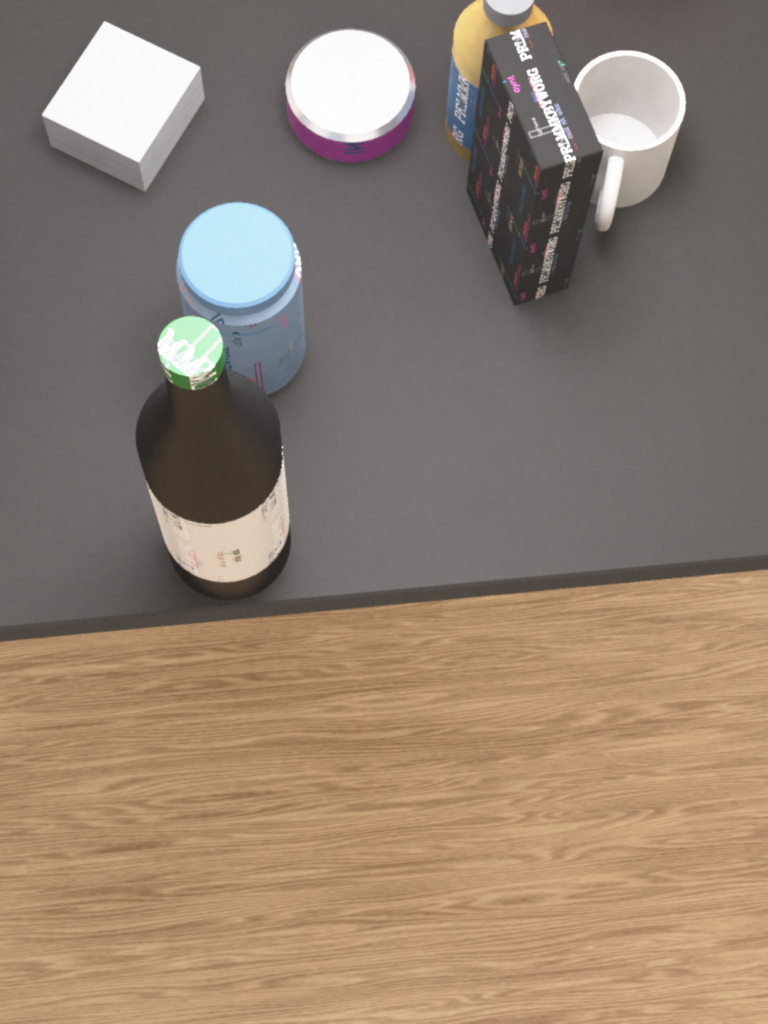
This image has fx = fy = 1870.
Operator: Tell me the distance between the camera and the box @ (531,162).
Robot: 41.4 in
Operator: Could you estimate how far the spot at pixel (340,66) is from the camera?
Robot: 48.1 in
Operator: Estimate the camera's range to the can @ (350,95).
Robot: 47.8 in
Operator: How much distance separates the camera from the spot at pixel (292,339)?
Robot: 44.5 in
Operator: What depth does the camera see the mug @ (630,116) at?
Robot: 49.2 in
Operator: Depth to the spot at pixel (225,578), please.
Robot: 43.2 in
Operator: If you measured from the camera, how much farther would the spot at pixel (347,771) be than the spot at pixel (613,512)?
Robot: 31.4 in
